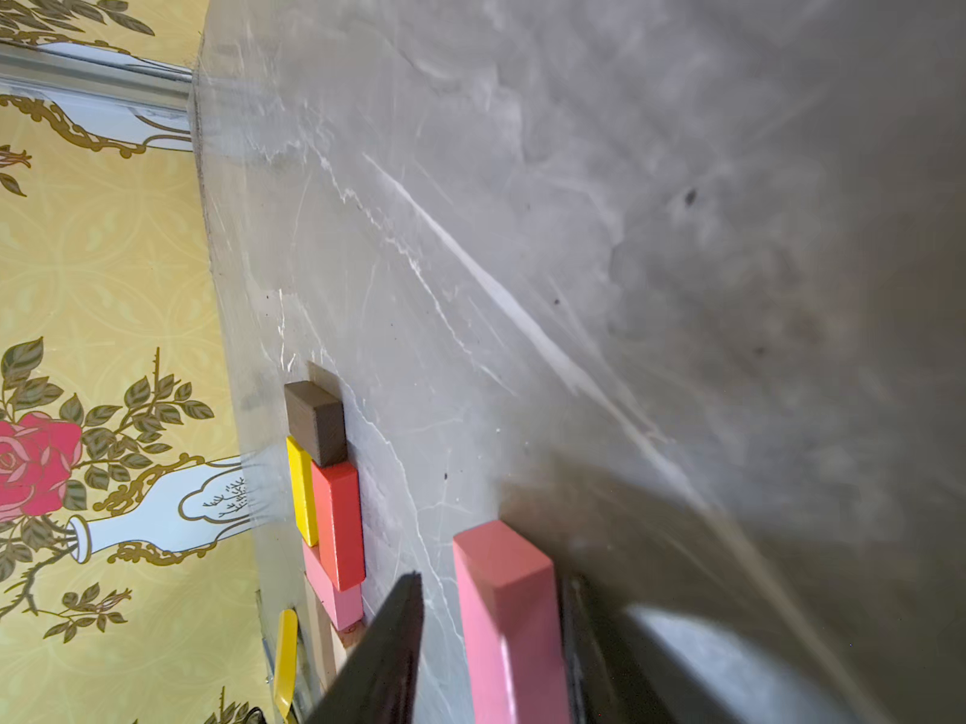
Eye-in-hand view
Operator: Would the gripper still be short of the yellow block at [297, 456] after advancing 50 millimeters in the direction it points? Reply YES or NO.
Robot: YES
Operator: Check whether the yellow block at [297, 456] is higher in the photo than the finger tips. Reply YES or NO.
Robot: YES
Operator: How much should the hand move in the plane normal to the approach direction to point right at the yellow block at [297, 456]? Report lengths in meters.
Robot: left 0.098 meters, then down 0.046 meters
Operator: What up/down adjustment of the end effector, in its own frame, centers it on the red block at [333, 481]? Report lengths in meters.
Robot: down 0.039 meters
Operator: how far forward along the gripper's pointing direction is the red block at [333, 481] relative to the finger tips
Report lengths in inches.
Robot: 3.2 inches
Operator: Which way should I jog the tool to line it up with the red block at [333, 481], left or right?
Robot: left
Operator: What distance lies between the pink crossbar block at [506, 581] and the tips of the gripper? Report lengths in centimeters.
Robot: 1.3 centimeters
